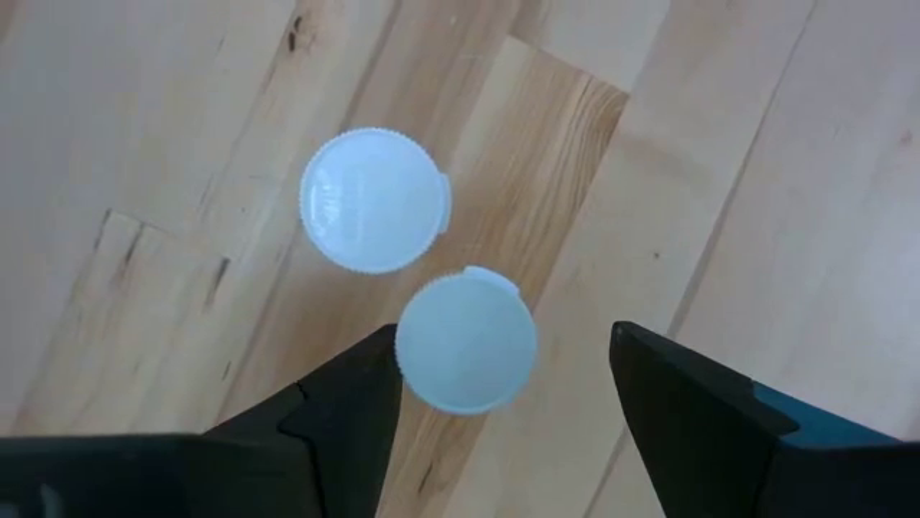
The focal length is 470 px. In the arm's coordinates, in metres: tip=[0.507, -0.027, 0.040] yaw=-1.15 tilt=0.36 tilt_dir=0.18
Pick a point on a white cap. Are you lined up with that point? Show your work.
White cap: pixel (375, 187)
Where the gripper would land: (507, 344)
Offset right in the picture ≈ -0.028 m
Offset up in the picture ≈ 0.032 m
Picture right, in the arm's axes = (cos(yaw), sin(yaw)) = (cos(-1.15), sin(-1.15)) = (0.408, -0.913)
Picture up, in the arm's axes = (-sin(yaw), cos(yaw)) = (0.913, 0.408)
Move = offset right × picture right + offset up × picture up = -0.028 × (0.408, -0.913) + 0.032 × (0.913, 0.408) = (0.018, 0.039) m
New position = tip + move = (0.507, -0.027) + (0.018, 0.039) = (0.525, 0.012) m
Distance to move = √(0.018² + 0.039²) = 0.043 m
Lined up (within 0.02 m)? 0.043 ≥ 0.02, so no
